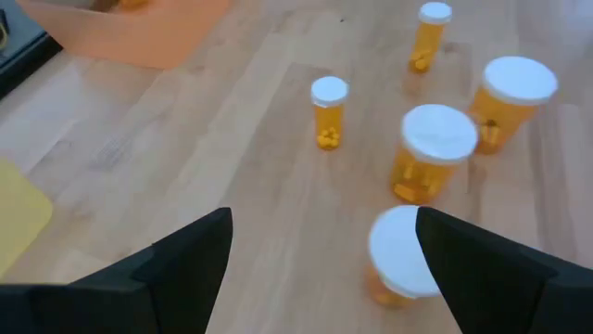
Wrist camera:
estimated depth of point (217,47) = 36.1cm
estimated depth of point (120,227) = 23.6cm
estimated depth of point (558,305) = 5.5cm
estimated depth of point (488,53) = 32.1cm
